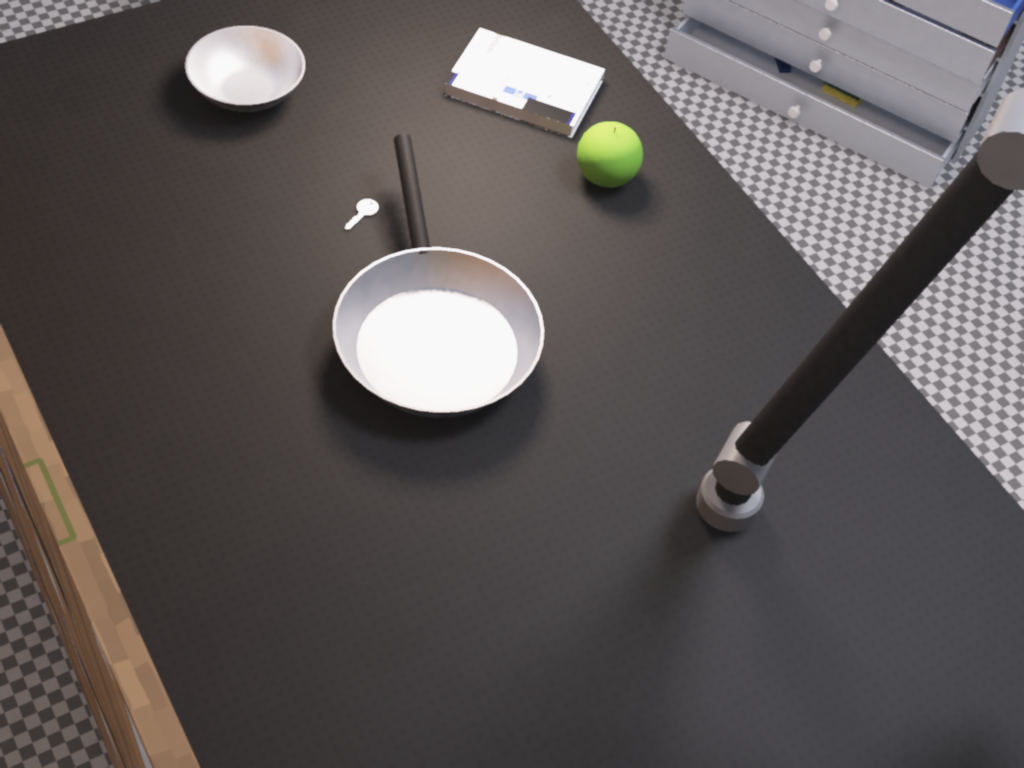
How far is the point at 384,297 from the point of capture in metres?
1.641

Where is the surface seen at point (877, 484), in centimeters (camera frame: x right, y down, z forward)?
(41.0, 11.3, 155.3)

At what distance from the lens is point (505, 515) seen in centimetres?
148.6

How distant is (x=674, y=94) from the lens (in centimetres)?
329.8

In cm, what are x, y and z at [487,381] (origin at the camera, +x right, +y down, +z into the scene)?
(-2.8, -0.3, 158.5)

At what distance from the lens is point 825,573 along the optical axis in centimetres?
147.8

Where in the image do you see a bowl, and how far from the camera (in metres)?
(245, 67), 1.861 metres

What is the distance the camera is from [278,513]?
146.2 centimetres

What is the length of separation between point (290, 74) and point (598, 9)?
178.0 cm

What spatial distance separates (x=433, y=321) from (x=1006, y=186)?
2.520ft

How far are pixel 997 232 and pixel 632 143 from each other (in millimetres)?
1666

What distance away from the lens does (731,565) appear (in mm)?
1474

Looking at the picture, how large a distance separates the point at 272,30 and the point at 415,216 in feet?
1.272

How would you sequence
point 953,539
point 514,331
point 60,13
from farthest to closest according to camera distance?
1. point 60,13
2. point 514,331
3. point 953,539

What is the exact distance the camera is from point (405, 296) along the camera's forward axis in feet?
5.412

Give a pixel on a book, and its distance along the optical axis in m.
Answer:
[524,82], 1.869 m

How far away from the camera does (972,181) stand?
1042 millimetres

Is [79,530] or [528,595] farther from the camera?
[528,595]

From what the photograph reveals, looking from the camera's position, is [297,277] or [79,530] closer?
[79,530]
